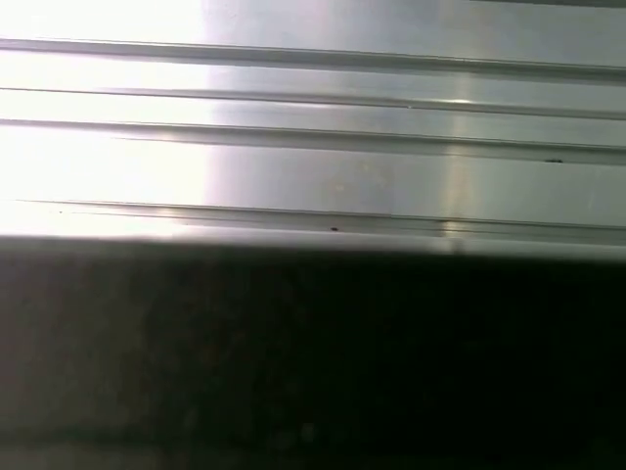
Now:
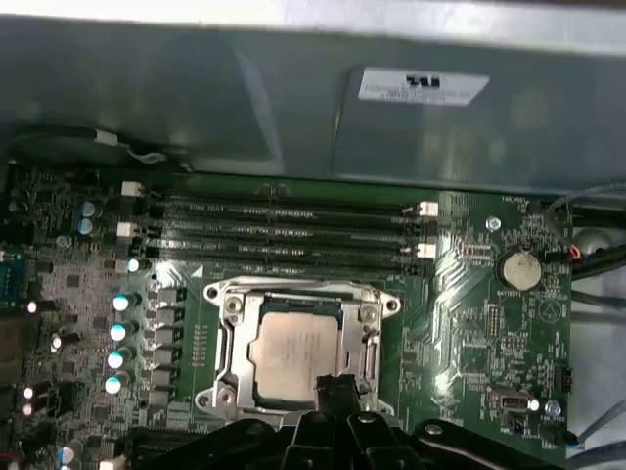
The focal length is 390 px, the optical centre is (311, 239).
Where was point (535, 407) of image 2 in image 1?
out of view
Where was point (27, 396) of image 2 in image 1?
out of view
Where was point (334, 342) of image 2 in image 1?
out of view
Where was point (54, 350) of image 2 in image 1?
out of view
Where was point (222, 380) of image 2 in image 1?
out of view
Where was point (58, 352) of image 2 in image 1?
out of view
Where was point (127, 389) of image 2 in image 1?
out of view
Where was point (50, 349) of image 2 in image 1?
out of view
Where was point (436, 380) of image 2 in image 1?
out of view
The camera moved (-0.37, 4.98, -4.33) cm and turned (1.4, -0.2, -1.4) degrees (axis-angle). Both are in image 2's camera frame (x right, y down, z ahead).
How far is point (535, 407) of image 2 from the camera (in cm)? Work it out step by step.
Match in image 1: out of view, so can't triangulate
Depth by eye ≈ 18.9 cm
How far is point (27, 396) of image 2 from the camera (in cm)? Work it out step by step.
Match in image 1: out of view, so can't triangulate
Depth by eye ≈ 18.9 cm
